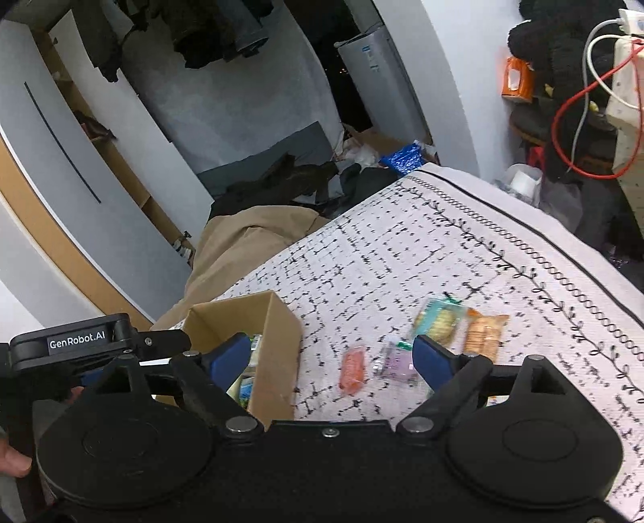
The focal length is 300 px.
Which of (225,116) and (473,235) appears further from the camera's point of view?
(225,116)

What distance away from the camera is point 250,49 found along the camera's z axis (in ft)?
3.288

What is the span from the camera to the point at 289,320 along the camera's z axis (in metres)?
0.395

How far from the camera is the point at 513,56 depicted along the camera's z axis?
571 millimetres

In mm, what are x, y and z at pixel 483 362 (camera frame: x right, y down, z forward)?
(48, 31, 82)

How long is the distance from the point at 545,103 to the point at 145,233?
5.724ft

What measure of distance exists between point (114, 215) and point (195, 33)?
872 millimetres

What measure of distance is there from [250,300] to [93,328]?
0.279 meters

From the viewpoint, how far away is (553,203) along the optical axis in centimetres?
63.7

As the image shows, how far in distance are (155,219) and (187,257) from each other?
0.337 metres

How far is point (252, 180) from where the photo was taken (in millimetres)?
1852

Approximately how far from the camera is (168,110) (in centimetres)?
150.7

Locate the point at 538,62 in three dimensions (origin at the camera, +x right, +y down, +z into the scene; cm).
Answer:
(52.0, -50.2, 47.6)

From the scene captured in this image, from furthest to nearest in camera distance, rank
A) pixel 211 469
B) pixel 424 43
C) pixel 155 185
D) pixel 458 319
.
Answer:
pixel 155 185 > pixel 424 43 > pixel 458 319 > pixel 211 469

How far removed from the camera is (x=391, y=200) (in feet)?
1.784

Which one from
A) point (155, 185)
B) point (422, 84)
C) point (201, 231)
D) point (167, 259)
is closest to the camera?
point (422, 84)

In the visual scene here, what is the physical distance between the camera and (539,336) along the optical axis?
259 millimetres

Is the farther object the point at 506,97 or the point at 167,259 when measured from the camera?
the point at 167,259

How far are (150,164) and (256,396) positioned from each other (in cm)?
181.5

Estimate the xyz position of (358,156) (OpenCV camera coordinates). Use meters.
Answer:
(0.180, -0.669, 1.761)

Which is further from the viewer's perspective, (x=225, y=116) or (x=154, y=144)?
(x=225, y=116)

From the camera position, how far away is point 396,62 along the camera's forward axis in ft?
3.569

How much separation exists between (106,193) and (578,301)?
1658mm
